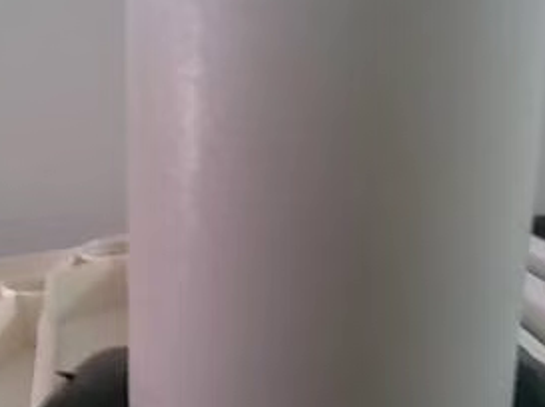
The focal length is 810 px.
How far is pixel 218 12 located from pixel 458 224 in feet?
0.077

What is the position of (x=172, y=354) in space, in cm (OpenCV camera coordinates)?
(-0.8, 1.2, 6.3)

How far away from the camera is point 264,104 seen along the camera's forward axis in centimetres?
5.9

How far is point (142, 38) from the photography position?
66 mm

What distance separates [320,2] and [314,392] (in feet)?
0.092

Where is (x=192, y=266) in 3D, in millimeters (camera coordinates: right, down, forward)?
(-6, 5, 62)

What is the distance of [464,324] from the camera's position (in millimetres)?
62

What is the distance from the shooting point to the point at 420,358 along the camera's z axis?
6.0 cm

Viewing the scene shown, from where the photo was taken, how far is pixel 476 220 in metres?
0.062

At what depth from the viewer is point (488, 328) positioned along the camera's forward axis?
0.208ft

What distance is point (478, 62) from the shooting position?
2.41 inches

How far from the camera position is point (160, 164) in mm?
64

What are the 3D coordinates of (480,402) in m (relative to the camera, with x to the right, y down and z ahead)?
(0.016, 0.016, 0.063)

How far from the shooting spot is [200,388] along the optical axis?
0.202 feet

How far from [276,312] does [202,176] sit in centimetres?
1.2
